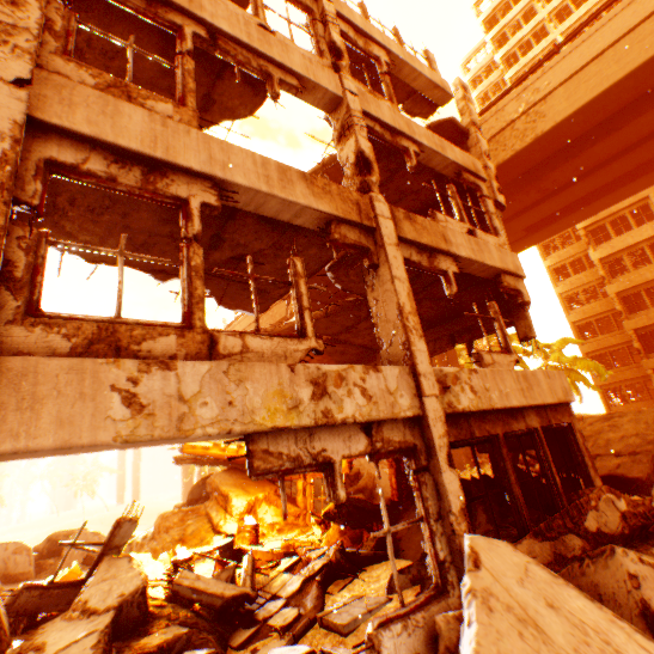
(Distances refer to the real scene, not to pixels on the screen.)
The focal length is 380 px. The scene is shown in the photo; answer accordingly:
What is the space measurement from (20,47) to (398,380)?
18.1ft

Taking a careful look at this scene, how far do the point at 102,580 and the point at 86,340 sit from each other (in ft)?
20.1

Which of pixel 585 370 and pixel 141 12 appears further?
pixel 585 370

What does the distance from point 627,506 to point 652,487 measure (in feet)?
14.4

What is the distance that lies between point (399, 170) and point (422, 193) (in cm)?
134

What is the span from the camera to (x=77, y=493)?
54140 mm

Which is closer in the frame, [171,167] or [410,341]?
[171,167]

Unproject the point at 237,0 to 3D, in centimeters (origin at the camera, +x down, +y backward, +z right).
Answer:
(-727, -806, -199)

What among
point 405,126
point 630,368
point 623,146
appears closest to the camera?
point 405,126

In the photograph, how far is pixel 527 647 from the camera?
2917 millimetres

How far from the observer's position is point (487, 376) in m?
6.67

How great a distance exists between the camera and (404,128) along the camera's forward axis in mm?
8387

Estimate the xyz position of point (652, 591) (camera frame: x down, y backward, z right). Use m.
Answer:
(2.45, -3.80, 3.03)

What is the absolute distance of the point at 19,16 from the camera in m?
3.61

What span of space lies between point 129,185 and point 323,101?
475cm

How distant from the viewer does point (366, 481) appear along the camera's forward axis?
17.9m

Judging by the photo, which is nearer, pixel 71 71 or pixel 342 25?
pixel 71 71

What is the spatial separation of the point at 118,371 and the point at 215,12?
590cm

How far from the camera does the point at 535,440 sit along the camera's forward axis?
7.26 meters

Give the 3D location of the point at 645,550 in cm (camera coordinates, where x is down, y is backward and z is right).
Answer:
(287, -523, 411)

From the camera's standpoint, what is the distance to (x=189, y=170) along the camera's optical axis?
4.35 m

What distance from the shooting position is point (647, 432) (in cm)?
1024

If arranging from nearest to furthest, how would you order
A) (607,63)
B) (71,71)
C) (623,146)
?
1. (71,71)
2. (607,63)
3. (623,146)
